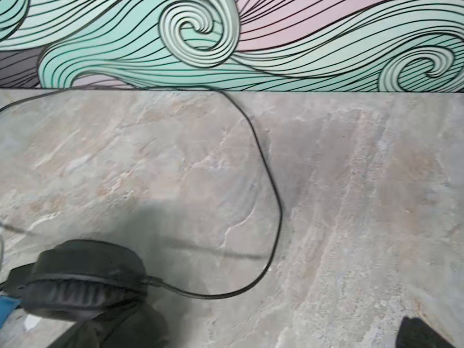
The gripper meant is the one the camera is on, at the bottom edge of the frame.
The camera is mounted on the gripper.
Is the target, the black headphones at column 90, row 284, left or right of where the fingers are? left
The black headphones at column 90, row 284: how far in front of the fingers, along the direction the hand points? 11.7cm
